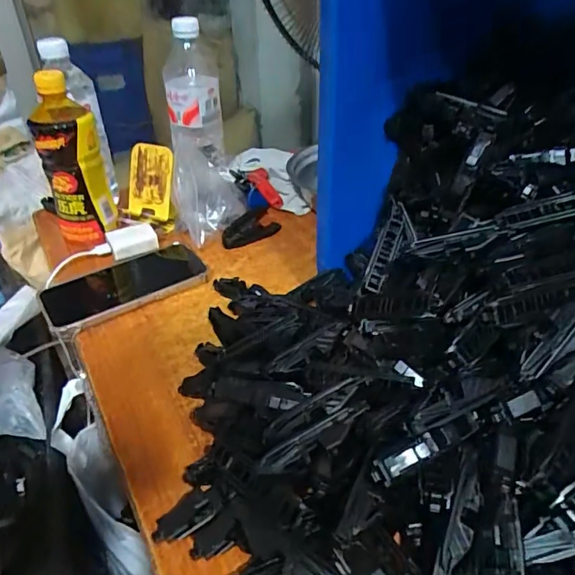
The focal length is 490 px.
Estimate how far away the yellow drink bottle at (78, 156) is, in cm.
57.3
